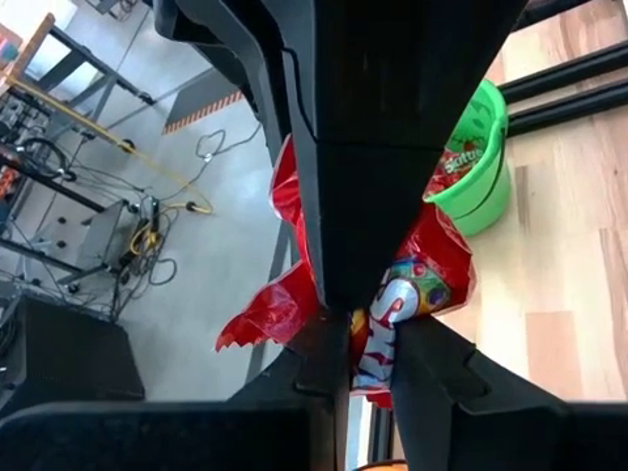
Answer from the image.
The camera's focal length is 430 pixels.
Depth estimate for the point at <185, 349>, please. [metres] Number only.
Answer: 2.109
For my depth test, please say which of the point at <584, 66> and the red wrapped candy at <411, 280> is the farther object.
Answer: point at <584, 66>
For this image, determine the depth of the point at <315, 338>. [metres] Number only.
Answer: 0.079
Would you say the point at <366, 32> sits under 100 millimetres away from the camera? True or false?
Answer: True.
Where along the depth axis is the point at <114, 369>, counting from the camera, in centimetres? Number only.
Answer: 212.4
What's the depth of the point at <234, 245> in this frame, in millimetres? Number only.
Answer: 2236
